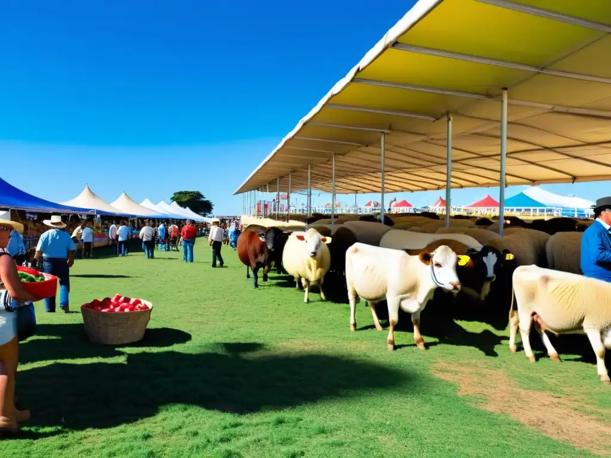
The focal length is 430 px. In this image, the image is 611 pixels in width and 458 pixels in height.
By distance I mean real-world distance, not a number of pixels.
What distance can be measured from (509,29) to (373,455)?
4.63 m

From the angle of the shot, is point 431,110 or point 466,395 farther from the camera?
point 431,110

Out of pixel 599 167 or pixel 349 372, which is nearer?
pixel 349 372

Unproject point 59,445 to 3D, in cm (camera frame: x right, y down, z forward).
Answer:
(-175, 153, 306)

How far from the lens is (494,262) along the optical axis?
6.32 meters

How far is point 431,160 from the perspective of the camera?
15.7m

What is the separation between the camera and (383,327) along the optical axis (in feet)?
22.8

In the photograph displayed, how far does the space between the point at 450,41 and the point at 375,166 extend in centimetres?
1293

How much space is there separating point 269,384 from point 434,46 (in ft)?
14.4

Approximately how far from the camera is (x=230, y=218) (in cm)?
5678

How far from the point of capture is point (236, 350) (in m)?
5.44

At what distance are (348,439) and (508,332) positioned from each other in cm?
437

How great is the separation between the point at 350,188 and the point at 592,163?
17.6 meters

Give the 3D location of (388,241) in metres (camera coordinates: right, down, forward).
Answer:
(1.67, 0.26, 8.70)

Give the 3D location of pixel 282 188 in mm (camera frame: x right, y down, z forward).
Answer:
(-1554, -2725, 29156)

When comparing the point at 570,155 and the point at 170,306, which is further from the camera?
the point at 570,155

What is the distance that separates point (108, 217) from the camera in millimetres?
33531

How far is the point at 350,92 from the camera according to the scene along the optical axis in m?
6.97

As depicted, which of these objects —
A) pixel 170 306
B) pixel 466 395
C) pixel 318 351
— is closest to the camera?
pixel 466 395

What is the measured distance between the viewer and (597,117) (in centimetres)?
884

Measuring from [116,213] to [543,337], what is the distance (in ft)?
94.5

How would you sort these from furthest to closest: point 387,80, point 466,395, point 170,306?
1. point 170,306
2. point 387,80
3. point 466,395

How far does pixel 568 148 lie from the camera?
1202cm
